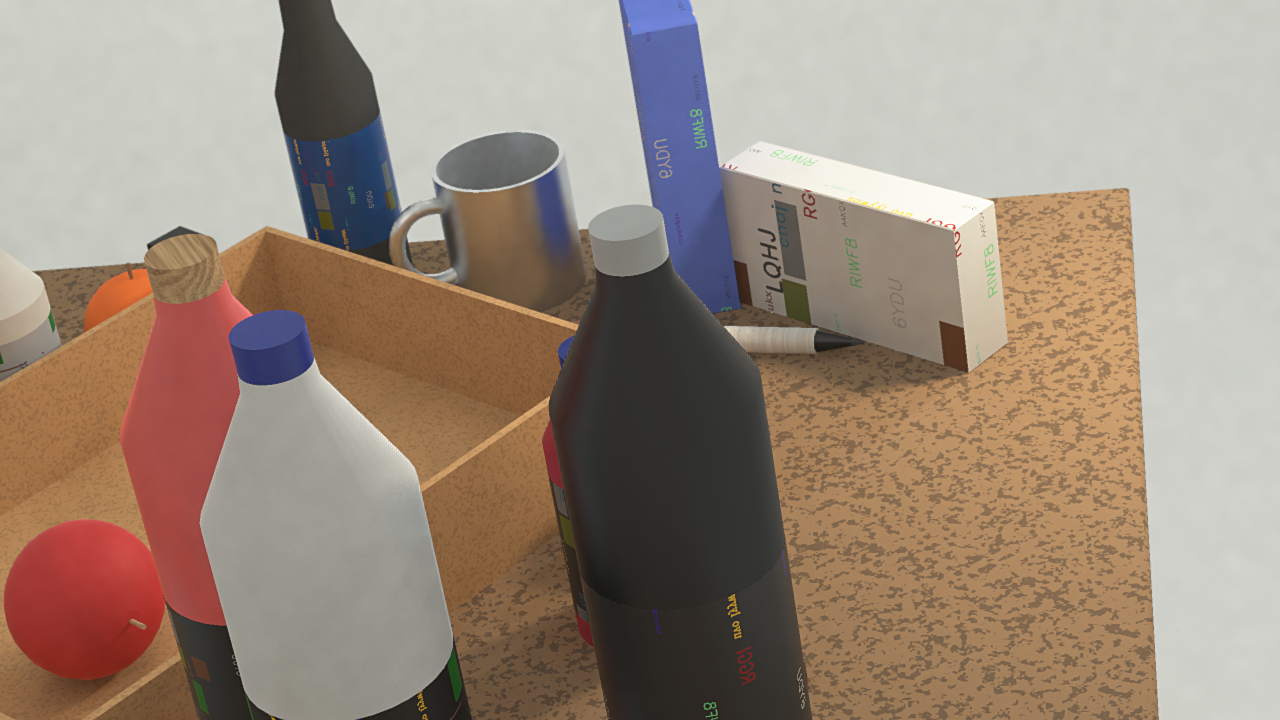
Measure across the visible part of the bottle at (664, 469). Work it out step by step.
Actual size ≈ 8.6 cm
Edge pixels: (563, 485), (772, 454)
Size in pixels = sqrt((772 - 563)^2 + (485 - 454)^2) = 211 px
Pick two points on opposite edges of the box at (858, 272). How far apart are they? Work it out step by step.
Actual size ≈ 9.9 cm
Edge pixels: (843, 333), (884, 173)
Size in pixels = sqrt((884 - 843)^2 + (333 - 173)^2) = 165 px
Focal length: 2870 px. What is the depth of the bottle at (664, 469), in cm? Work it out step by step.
Depth = focal length * actual size / size in pixels = 2870 * 8.6 / 211 = 117.0 cm
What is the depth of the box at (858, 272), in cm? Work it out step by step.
Depth = focal length * actual size / size in pixels = 2870 * 9.9 / 165 = 172.2 cm
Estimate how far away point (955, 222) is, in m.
1.557
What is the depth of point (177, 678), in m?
1.337
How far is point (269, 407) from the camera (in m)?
1.098
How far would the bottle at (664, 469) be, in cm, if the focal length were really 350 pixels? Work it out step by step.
Depth = focal length * actual size / size in pixels = 350 * 8.6 / 211 = 14.3 cm
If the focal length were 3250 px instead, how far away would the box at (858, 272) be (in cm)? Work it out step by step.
Depth = focal length * actual size / size in pixels = 3250 * 9.9 / 165 = 195.0 cm
